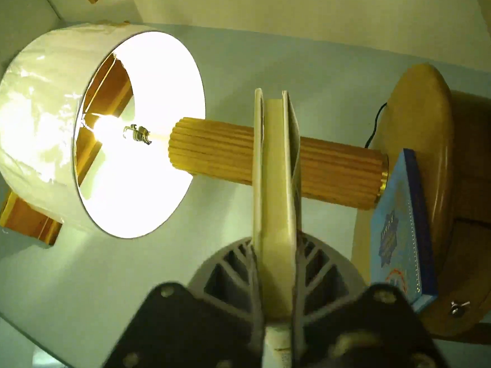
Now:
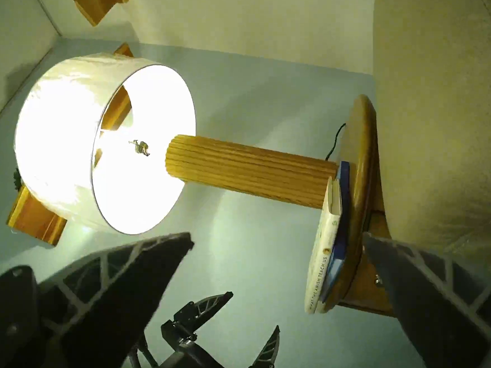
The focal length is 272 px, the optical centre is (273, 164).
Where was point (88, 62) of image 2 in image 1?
[74, 31]
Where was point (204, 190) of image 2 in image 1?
[216, 185]
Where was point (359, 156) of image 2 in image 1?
[438, 141]
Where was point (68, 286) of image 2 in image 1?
on the gripper
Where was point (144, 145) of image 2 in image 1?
[143, 130]
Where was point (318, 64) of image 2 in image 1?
[340, 41]
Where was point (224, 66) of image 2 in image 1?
[236, 45]
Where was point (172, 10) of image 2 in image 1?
out of view
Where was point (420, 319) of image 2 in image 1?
on the gripper
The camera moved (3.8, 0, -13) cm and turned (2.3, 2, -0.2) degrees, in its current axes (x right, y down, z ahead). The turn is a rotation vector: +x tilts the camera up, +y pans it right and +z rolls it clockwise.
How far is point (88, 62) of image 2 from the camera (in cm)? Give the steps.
Same point in image 1: (74, 31)
Lens distortion: too large to triangulate
Depth by eye ≈ 60.0 cm
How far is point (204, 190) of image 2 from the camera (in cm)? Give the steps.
Same point in image 1: (216, 185)
Lens distortion: small
Without the rotation = (216, 185) rotated by (-2.3, -2, 0.2) degrees = (206, 196)
Shift in y = 196 − 190 = 6 px, too small to triangulate
Depth by eye ≈ 104.1 cm
